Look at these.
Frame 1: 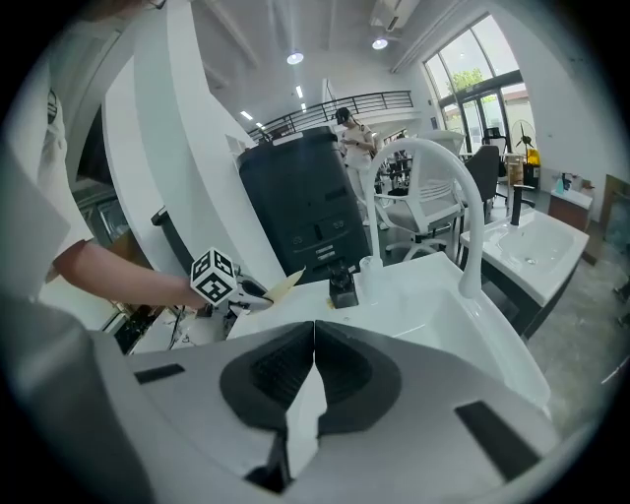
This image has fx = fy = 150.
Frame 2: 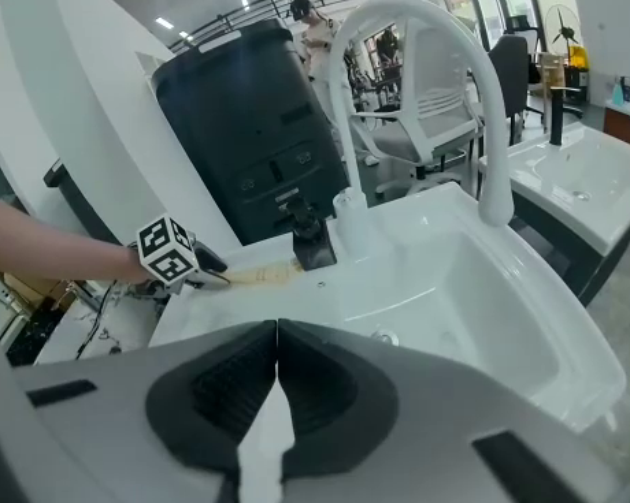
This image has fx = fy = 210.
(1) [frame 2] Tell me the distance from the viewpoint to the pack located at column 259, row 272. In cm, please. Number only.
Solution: 42.7
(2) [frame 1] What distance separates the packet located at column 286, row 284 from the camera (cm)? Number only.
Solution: 35.0
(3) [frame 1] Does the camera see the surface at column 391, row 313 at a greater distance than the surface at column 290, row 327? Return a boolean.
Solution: true
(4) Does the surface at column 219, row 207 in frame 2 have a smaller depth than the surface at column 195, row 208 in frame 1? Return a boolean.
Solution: false
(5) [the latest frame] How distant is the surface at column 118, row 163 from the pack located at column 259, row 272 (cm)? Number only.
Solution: 40.0
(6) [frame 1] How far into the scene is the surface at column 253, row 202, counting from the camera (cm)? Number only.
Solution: 65.0
